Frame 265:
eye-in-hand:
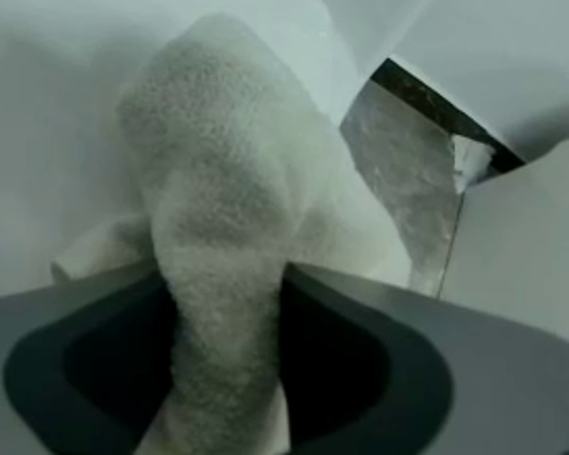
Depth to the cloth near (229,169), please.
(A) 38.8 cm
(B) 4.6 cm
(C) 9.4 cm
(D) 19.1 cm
(C)

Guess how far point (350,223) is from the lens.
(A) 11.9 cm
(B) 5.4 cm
(A)

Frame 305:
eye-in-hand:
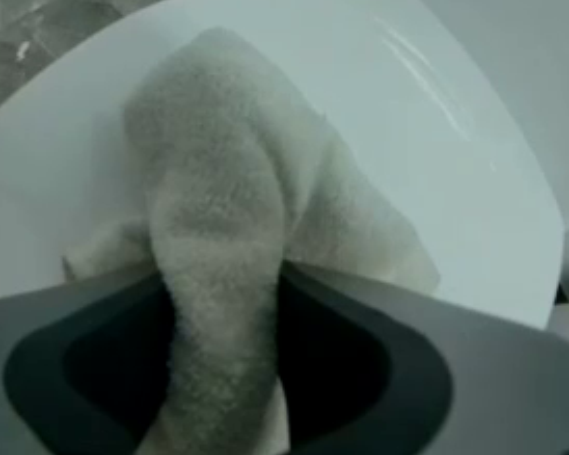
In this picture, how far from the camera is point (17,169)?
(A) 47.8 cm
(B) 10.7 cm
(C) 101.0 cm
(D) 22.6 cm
(B)

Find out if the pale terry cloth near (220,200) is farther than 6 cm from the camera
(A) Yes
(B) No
(A)

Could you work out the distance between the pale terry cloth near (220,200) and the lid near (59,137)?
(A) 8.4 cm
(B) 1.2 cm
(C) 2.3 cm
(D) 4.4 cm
(A)

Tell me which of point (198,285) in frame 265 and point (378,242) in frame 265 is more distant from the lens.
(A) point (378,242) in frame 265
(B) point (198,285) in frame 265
(A)

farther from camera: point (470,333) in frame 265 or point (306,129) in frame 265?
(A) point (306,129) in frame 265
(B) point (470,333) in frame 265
(A)

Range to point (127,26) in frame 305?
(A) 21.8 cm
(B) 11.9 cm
(B)

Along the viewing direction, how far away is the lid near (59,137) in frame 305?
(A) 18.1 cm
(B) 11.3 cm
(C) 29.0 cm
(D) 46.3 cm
(B)

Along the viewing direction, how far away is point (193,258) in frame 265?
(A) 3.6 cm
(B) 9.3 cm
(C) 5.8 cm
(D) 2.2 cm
(B)

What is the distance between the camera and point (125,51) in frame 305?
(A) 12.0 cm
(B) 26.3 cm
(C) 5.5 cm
(A)

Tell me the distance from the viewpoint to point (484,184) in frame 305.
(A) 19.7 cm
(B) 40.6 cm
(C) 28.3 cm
(A)

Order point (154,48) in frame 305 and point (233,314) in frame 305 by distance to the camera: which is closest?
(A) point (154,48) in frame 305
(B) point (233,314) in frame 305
(B)

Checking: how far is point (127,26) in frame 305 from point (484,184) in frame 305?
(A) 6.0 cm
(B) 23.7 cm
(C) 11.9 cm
(B)

